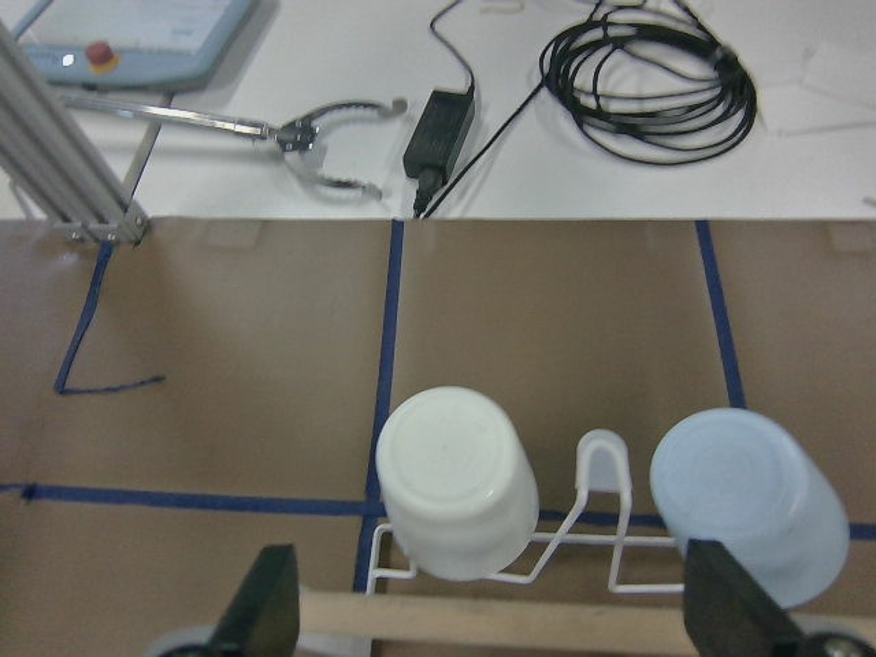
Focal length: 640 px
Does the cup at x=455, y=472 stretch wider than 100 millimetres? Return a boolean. false
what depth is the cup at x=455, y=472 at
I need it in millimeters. 247
